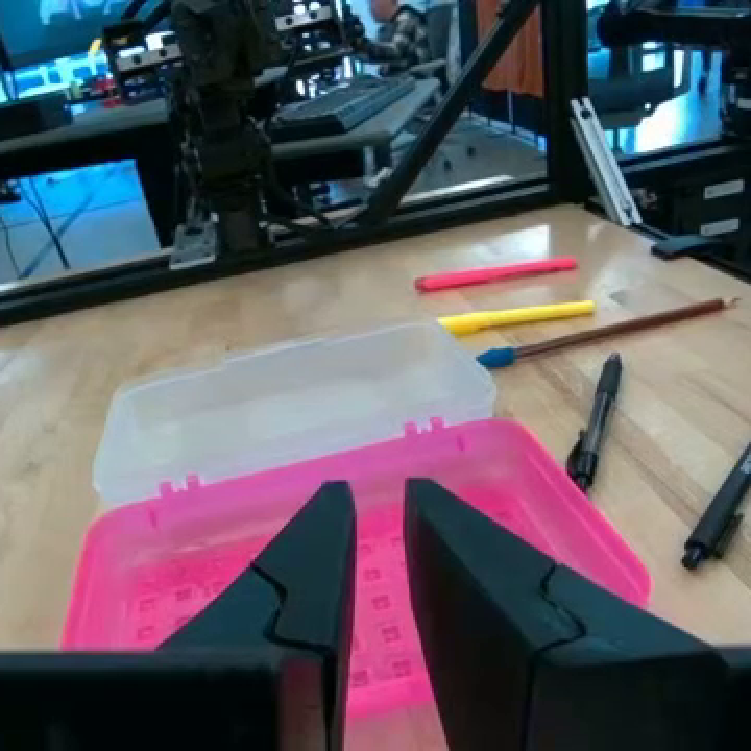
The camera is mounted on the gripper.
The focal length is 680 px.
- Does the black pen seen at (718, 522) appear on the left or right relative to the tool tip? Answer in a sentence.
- Relative to the gripper, the black pen seen at (718, 522) is on the right.
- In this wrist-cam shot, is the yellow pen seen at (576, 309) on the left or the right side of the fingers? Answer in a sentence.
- Relative to my fingers, the yellow pen seen at (576, 309) is on my right.
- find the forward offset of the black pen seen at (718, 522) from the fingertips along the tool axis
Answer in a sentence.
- Along where the gripper points, the separation between its tips and the black pen seen at (718, 522) is 15.5 centimeters.
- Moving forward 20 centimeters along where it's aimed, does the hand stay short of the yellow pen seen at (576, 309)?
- yes
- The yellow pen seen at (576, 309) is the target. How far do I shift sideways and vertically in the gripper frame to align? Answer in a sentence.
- The alignment correction needed for the yellow pen seen at (576, 309) in the tool frame is 18.8 centimeters to the right and 6.5 centimeters down.
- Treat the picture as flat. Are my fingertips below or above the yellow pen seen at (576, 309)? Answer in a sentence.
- The fingertips appear below the yellow pen seen at (576, 309) in the picture.
